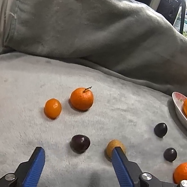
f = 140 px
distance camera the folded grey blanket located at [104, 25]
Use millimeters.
It's 262 millimeters away.
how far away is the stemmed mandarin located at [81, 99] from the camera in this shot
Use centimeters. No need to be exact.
21 centimeters, roughly.
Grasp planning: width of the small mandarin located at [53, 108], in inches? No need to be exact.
The small mandarin located at [53, 108]: about 1 inch.
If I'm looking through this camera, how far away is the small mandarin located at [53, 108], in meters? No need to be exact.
The depth is 0.19 meters.
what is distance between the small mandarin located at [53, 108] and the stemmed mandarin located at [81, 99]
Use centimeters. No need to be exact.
They're about 5 centimeters apart.
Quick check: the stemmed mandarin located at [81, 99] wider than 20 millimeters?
Yes
